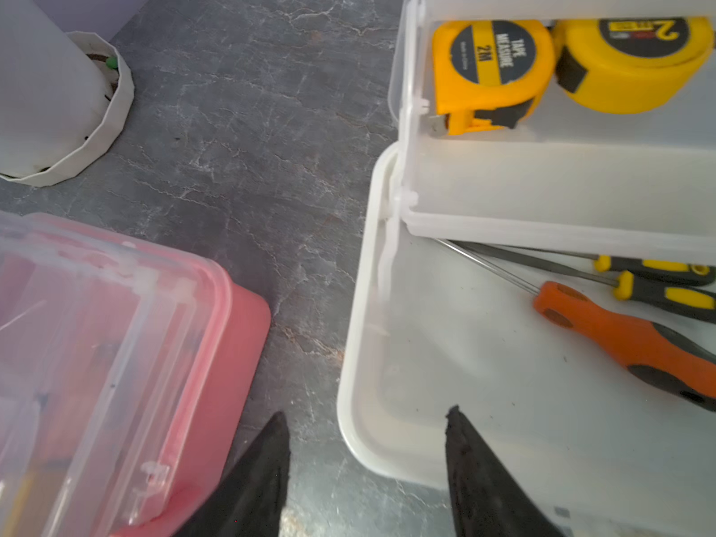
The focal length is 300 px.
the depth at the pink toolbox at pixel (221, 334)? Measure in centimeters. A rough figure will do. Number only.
15
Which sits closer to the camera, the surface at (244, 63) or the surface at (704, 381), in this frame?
surface at (704, 381)
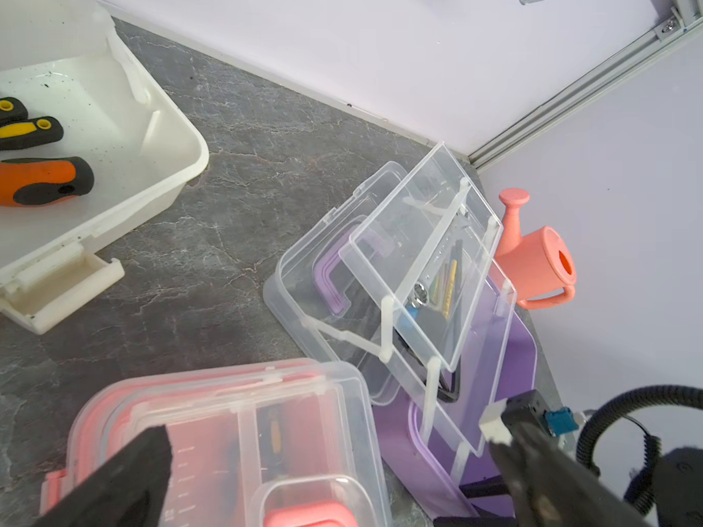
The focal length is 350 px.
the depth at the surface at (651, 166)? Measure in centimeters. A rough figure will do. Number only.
63
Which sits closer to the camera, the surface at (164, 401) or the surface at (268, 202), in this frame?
surface at (164, 401)
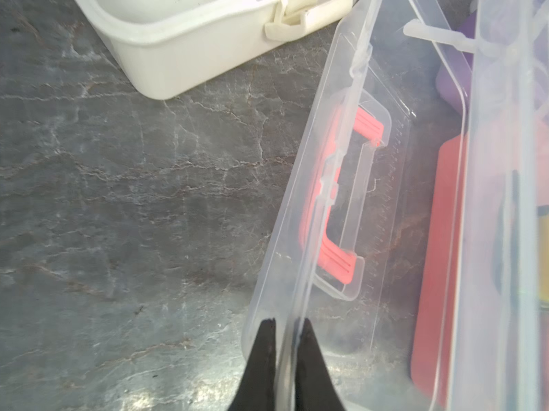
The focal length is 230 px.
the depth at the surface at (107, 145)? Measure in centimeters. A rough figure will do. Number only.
17
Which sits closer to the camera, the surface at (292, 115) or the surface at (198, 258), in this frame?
surface at (198, 258)
